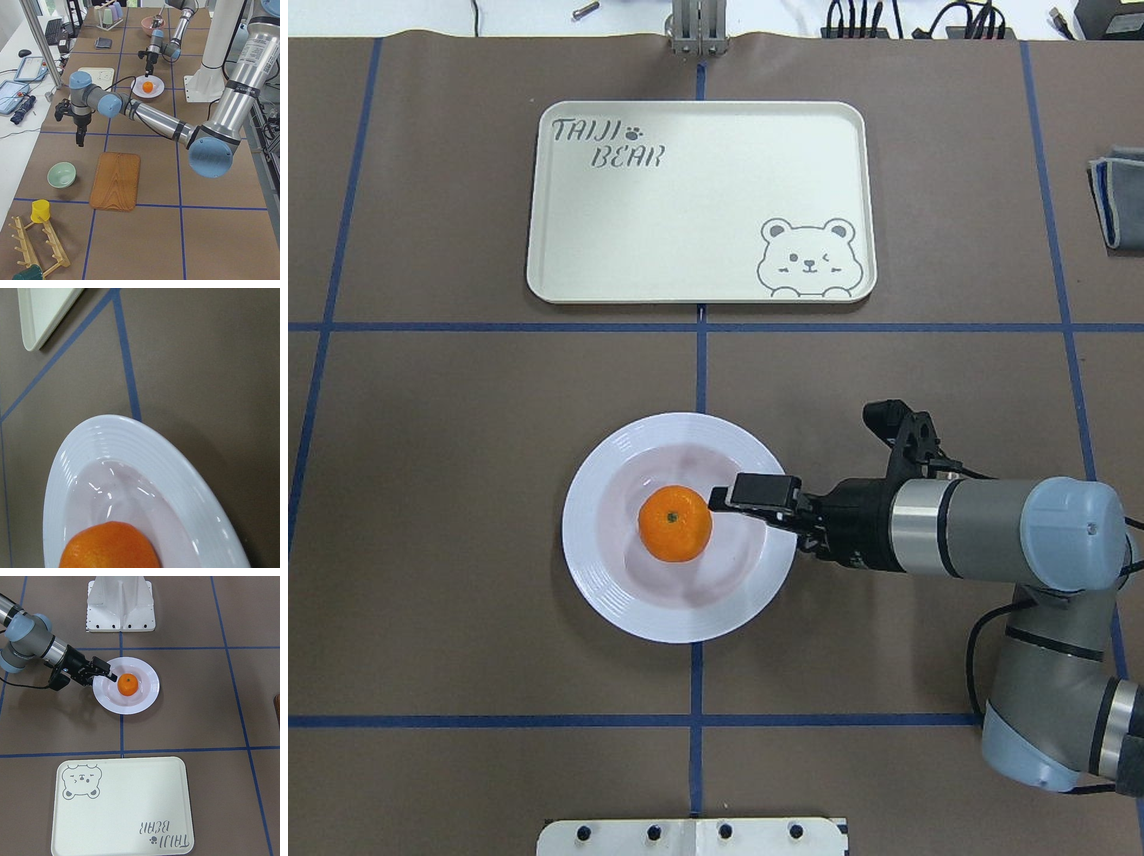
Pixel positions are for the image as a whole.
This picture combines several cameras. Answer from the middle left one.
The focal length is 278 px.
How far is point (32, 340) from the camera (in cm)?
37.7
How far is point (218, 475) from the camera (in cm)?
16.0
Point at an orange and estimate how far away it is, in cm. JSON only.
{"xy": [109, 552], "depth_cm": 17.1}
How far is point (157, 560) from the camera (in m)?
0.182
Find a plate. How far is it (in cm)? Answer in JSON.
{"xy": [115, 438], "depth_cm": 18.0}
